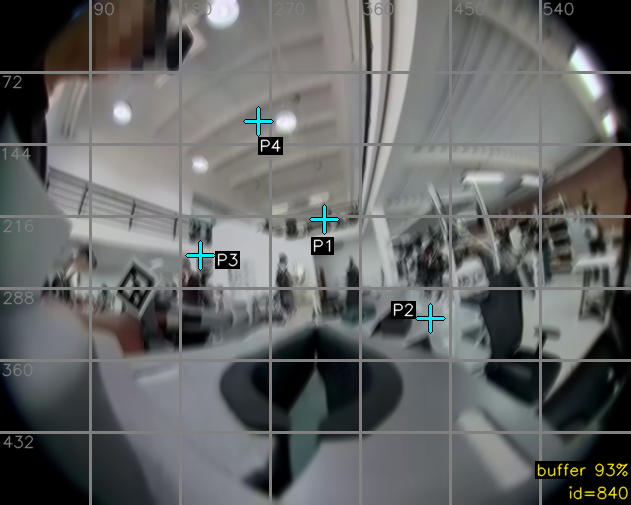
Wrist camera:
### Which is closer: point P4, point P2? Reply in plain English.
Point P2 sits closer.

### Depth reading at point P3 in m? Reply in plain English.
It's about 4.66m away.

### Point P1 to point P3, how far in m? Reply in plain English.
~5.01m

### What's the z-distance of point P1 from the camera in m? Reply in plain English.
The depth is 6.01m.

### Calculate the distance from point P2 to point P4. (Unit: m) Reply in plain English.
About 6.54m, straight-line.

